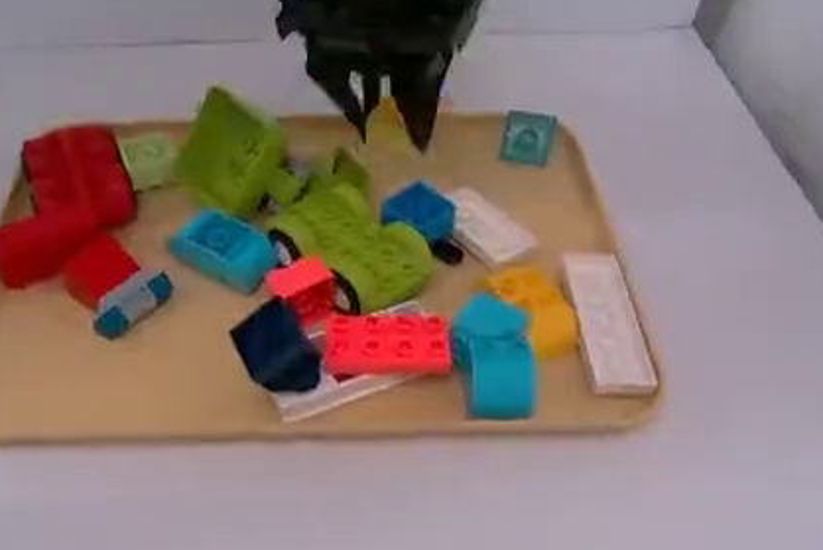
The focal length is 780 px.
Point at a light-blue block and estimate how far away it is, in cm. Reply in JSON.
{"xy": [215, 245], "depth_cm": 44.9}
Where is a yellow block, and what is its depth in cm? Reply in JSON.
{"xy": [526, 286], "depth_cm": 43.0}
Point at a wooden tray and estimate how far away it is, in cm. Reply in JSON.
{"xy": [32, 375], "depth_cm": 41.6}
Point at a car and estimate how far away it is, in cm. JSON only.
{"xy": [380, 265], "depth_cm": 43.7}
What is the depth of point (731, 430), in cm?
39.6
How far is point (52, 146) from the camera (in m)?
0.50
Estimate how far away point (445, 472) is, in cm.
38.1
